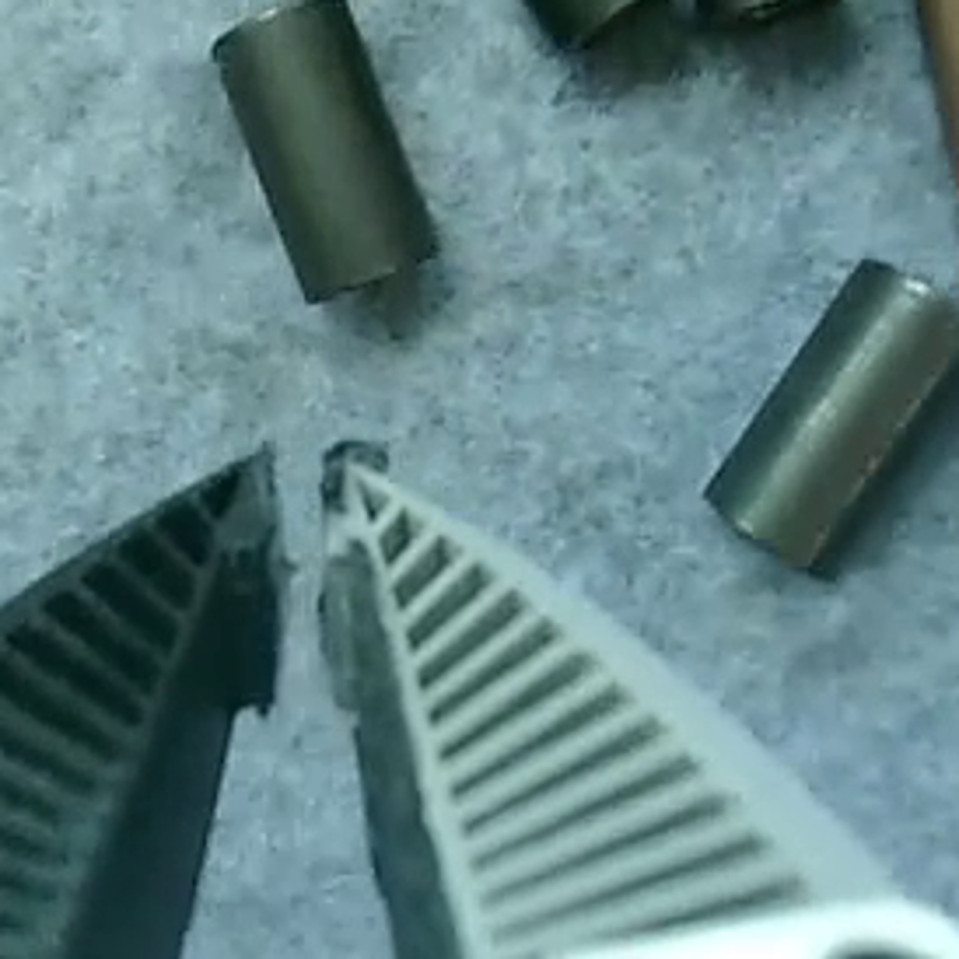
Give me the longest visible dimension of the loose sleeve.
Roughly 0.035 m
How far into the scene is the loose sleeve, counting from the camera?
Roughly 0.187 m
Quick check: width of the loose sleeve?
Roughly 0.018 m
